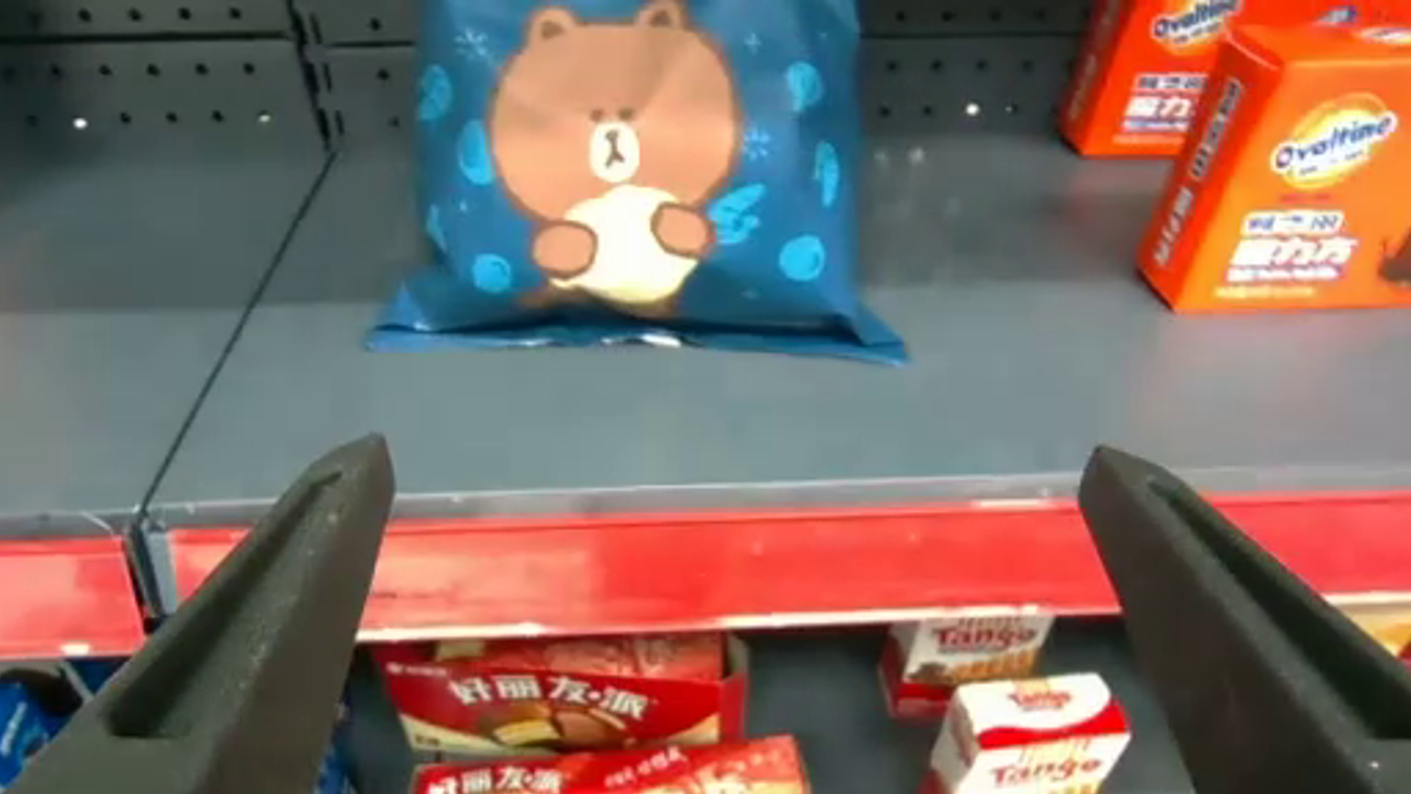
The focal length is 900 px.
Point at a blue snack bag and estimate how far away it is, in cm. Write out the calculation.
Position in the image: (643, 122)
Edges: (422, 169), (854, 181)
Apparent size = √((854 - 422)² + (181 - 169)²) = 432 px
Physical size ≈ 15.9 cm
Depth = focal length × physical size / apparent size = 900 × 15.9 / 432 = 33.1 cm
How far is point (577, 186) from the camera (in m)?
0.312
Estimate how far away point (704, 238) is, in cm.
31.8
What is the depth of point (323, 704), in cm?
9.9
